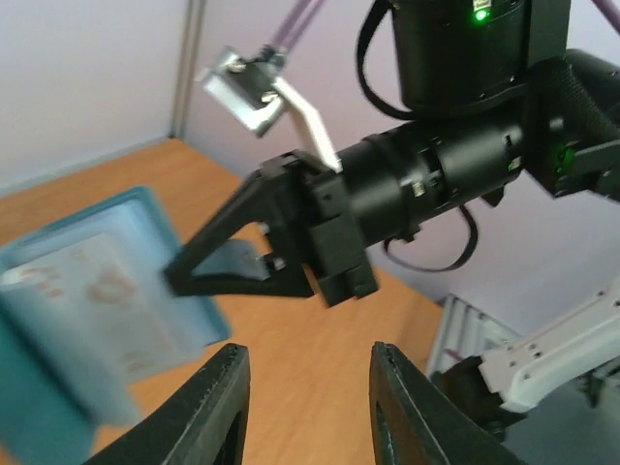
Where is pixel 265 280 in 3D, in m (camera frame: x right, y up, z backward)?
(-0.021, -0.026, -0.197)

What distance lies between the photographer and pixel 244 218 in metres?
0.18

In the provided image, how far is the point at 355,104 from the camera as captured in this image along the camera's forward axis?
2.266ft

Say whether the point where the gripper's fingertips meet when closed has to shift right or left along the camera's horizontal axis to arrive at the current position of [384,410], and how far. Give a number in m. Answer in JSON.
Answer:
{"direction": "right", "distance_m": 0.017}

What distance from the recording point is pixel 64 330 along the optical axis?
19.0 centimetres

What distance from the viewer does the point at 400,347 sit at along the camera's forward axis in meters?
0.63

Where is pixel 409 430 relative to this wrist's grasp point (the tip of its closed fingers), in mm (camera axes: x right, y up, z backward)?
(17, -1, 29)

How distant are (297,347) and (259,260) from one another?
1.318 ft

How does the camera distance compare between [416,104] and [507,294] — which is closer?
[416,104]

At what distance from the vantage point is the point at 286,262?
19.1 centimetres

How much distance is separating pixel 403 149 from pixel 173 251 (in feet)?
0.43

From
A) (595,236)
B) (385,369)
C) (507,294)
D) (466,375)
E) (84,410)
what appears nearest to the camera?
(385,369)

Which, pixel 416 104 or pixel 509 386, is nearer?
pixel 416 104

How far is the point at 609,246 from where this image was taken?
61.3cm

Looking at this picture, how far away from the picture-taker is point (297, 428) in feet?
1.56

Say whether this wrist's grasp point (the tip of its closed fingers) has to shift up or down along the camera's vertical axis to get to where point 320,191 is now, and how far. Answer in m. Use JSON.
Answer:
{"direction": "up", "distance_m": 0.050}

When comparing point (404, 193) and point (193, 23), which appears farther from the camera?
point (193, 23)

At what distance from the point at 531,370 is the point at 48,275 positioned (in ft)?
1.45

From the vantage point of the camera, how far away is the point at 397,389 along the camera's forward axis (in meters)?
0.07

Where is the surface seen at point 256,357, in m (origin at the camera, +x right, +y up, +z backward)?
(-0.071, -0.179, -0.529)

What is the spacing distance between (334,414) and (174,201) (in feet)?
1.52

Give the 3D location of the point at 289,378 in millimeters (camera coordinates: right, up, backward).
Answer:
(-24, -205, -522)

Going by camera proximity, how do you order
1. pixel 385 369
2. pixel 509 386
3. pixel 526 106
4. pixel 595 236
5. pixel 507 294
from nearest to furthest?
pixel 385 369
pixel 526 106
pixel 509 386
pixel 595 236
pixel 507 294

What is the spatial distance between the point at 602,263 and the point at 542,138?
0.59m

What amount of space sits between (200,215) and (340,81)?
0.35 meters

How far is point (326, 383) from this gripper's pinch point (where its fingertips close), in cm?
47.8

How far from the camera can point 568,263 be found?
0.65 m
